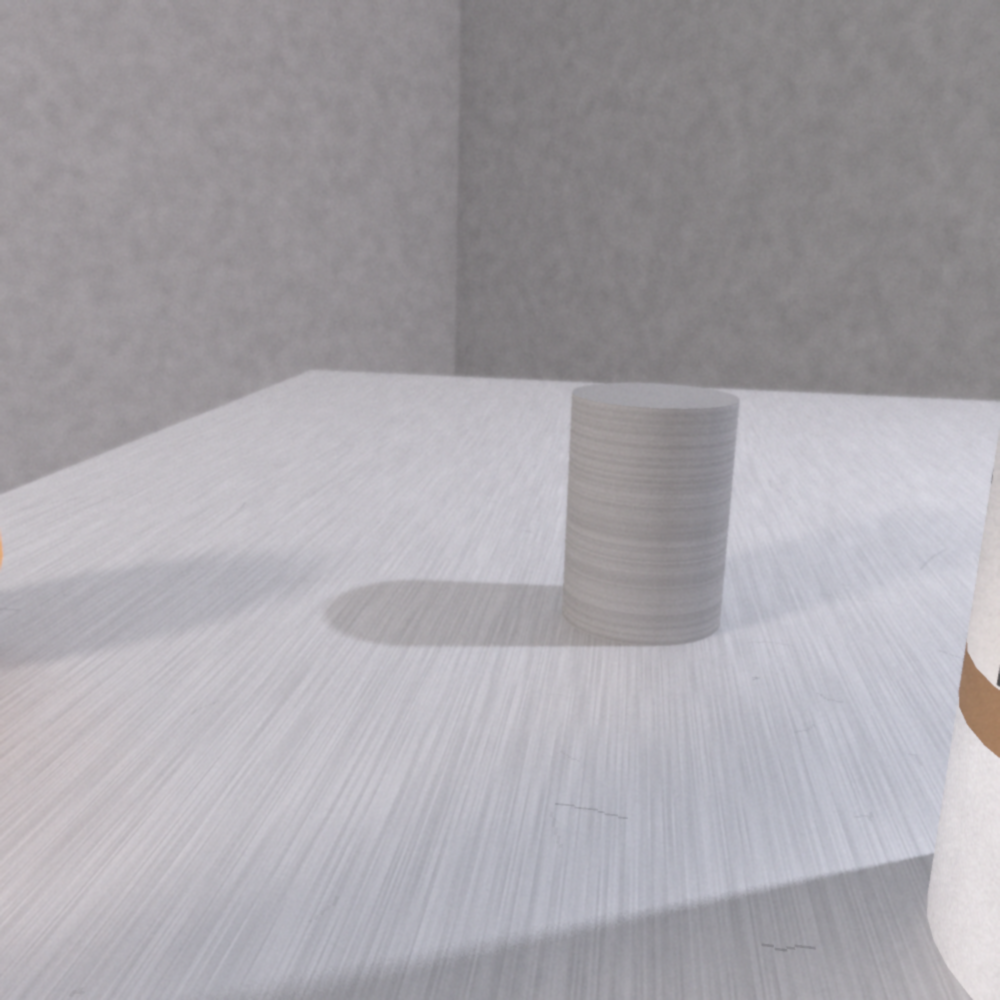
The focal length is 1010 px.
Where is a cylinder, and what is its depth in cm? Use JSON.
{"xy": [648, 511], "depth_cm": 28.1}
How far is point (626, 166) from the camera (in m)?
3.527
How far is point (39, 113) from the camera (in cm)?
313.1
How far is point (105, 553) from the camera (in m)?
0.359
